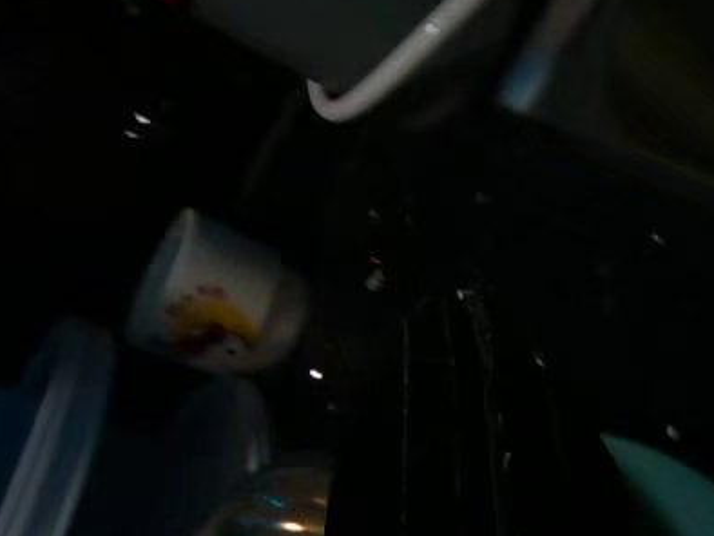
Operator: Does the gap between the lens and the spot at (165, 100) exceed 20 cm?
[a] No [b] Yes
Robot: b
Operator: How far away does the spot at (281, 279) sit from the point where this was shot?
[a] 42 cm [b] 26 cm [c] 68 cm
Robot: a
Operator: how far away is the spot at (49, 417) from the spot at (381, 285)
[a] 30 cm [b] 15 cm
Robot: b
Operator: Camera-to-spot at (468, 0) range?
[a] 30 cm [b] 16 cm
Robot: a
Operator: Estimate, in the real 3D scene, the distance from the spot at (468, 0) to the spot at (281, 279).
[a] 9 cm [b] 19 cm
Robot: b
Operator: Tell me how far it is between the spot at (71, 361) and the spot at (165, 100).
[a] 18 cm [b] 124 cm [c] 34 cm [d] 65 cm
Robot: a
